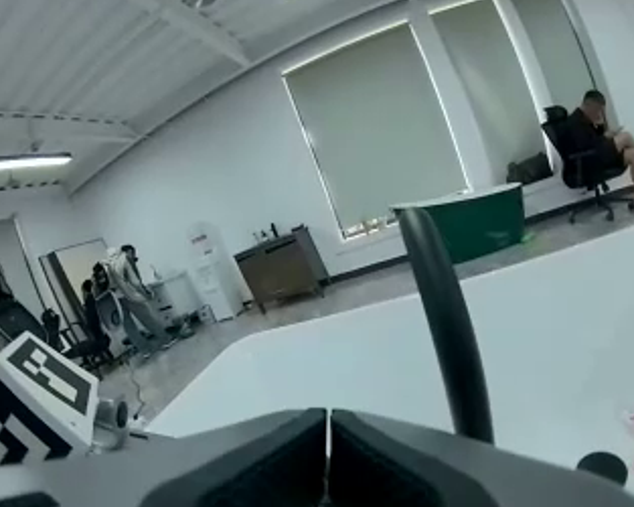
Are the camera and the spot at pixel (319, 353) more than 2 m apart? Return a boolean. False
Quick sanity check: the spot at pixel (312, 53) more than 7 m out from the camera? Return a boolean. False
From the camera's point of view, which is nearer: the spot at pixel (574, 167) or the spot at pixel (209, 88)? The spot at pixel (574, 167).
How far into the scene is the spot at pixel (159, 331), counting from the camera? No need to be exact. 3.7 m.
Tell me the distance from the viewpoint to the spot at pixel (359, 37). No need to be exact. 3.2 m.
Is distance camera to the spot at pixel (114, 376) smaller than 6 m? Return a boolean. True
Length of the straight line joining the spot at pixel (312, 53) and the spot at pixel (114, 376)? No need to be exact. 4.6 m.
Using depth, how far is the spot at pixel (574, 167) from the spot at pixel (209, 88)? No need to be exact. 4.1 m.
